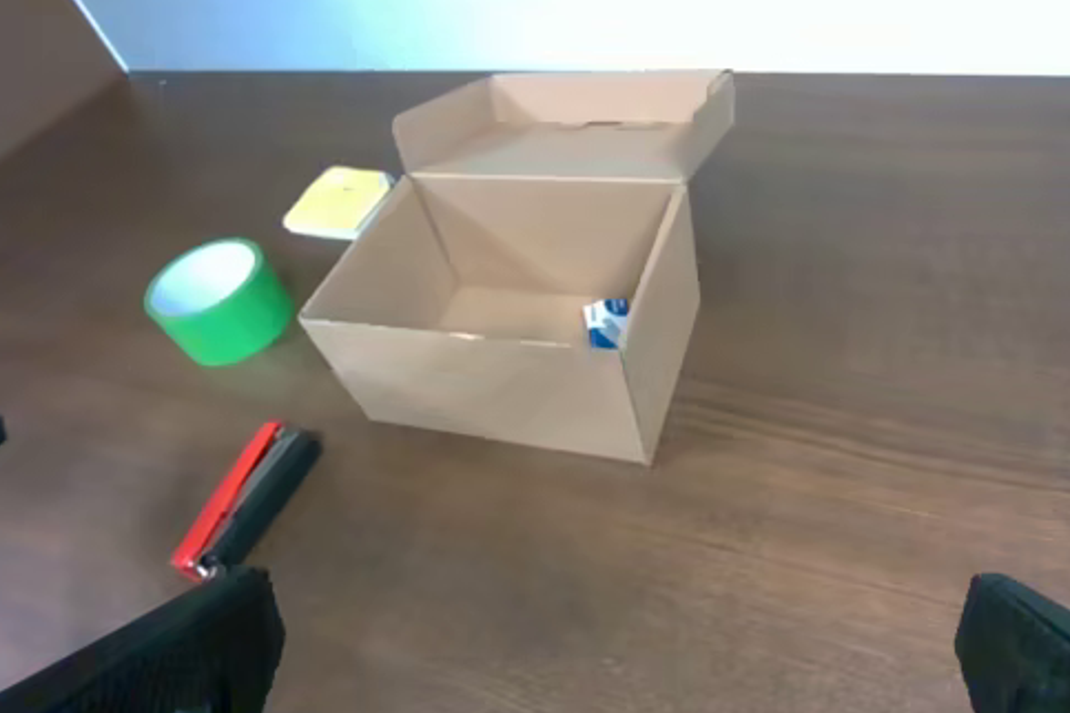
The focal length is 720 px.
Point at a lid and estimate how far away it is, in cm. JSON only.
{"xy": [623, 125], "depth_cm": 54.5}
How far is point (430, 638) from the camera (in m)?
0.366
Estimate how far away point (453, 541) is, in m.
0.402
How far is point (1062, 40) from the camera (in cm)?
59.3
